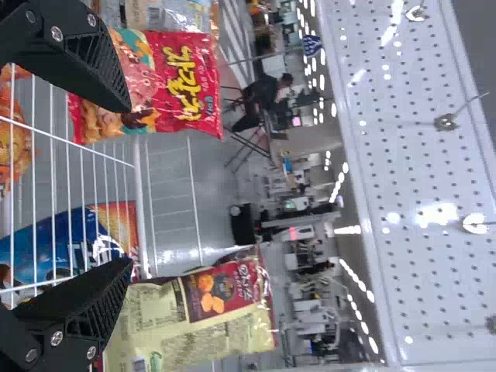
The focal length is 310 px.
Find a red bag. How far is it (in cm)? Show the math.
Position in the image: (169, 67)
Endpoints: (142, 33), (146, 133)
Size in pixels = sqrt((146 - 142)^2 + (133 - 33)^2) = 100 px
Actual size: about 14.9 cm
Distance = focal length * actual size / size in pixels = 310 * 14.9 / 100 = 46.2 cm
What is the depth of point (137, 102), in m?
0.405
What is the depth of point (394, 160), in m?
0.437
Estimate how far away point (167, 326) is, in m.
0.376
